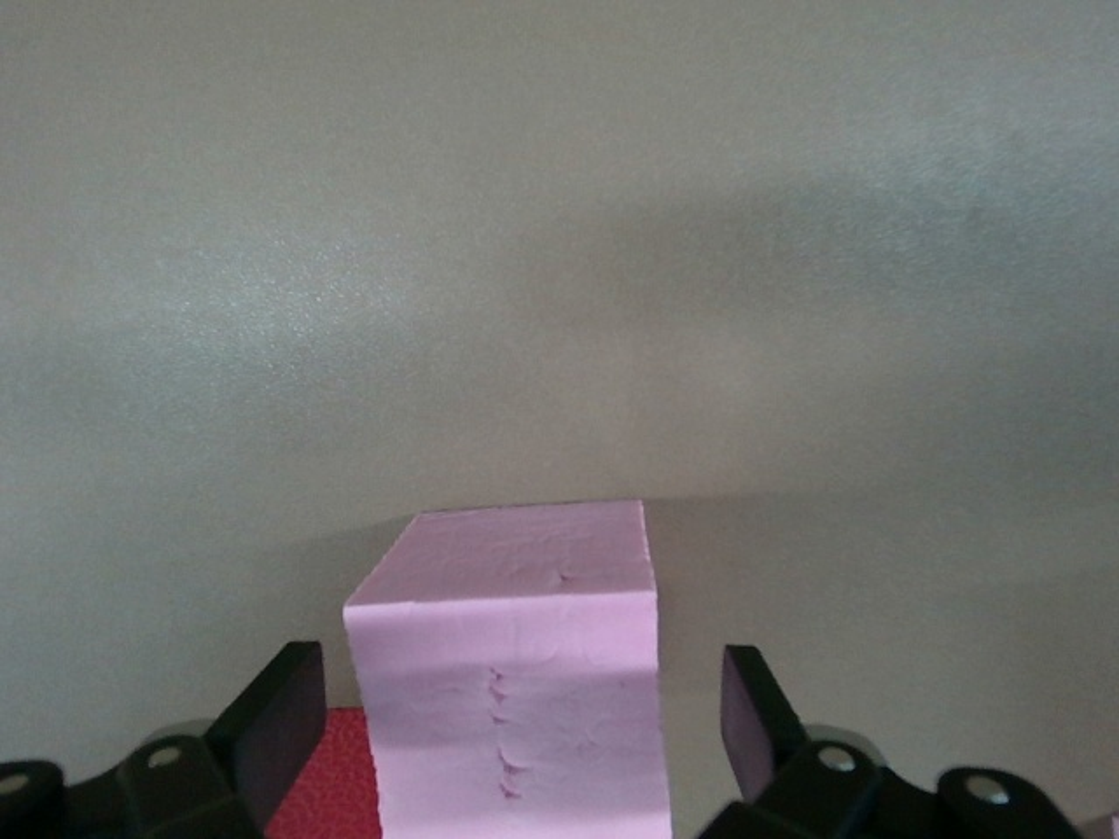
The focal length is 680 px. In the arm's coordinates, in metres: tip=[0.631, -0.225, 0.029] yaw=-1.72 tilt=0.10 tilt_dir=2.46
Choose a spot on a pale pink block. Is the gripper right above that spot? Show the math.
Pale pink block: at (502, 624)
Where the gripper would land: (522, 683)
Gap right in the picture ~ 0.000 m
Gap up in the picture ~ 0.027 m
Picture right, in the arm's axes = (cos(yaw), sin(yaw)) = (cos(-1.72), sin(-1.72)) = (-0.149, -0.989)
Picture up, in the arm's axes = (-sin(yaw), cos(yaw)) = (0.989, -0.149)
Move = gap right * picture right + gap up * picture up = 0.000 * (-0.149, -0.989) + 0.027 * (0.989, -0.149) = (0.027, -0.004) m
Target = tip + move = (0.631, -0.225) + (0.027, -0.004) = (0.658, -0.229) m
Distance to move = sqrt(0.027**2 + (-0.004)**2) = 0.027 m
Lined up (within 0.02 m)? 0.027 >= 0.02, so no
